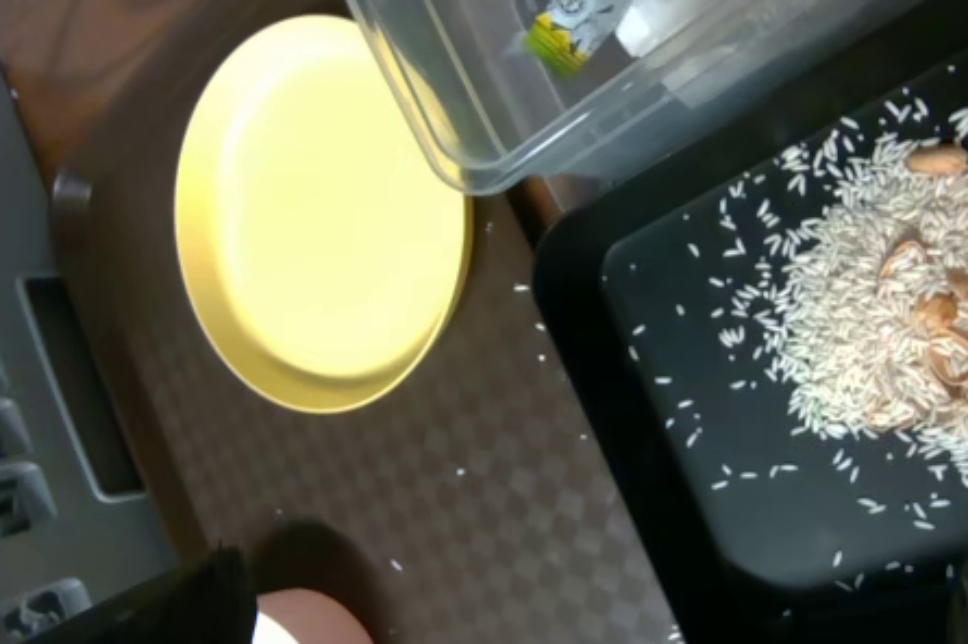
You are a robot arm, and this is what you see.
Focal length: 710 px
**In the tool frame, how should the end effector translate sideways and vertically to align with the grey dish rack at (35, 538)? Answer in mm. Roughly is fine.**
300 to the left and 176 down

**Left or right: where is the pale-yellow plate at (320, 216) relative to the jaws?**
left

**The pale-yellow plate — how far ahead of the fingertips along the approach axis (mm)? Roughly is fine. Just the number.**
275

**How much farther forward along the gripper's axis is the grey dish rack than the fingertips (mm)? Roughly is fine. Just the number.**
226

